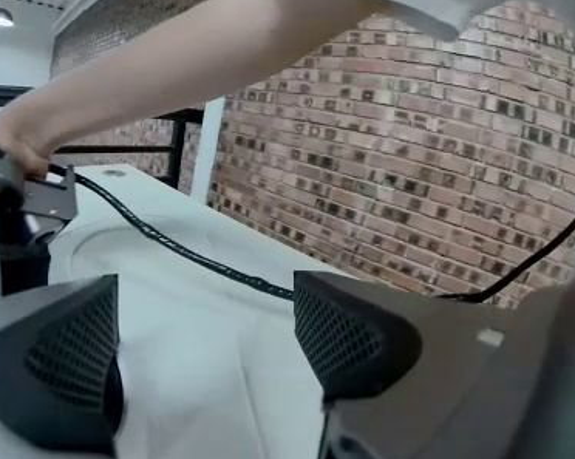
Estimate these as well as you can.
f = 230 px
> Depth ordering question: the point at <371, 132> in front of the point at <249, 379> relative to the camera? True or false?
False.
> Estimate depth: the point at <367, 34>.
Approx. 30.5 inches.
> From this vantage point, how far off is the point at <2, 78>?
Approx. 63.2 inches.
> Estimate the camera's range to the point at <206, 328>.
Approx. 9.3 inches.
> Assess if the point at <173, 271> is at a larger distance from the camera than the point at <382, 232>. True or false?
False.
